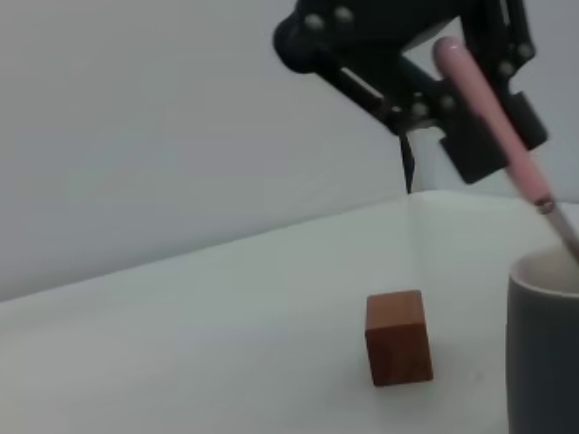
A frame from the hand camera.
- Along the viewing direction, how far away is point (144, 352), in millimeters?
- The depth is 628 mm.
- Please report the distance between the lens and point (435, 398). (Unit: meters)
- It's roughly 0.483 m from the lens.
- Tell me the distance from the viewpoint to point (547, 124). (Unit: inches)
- Point (547, 124) sits about 33.1 in away.
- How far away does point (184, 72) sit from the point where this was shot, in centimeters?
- Depth: 88.3 cm.
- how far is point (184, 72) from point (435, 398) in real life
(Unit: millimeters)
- roughly 477 mm
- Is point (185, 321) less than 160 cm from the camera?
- yes
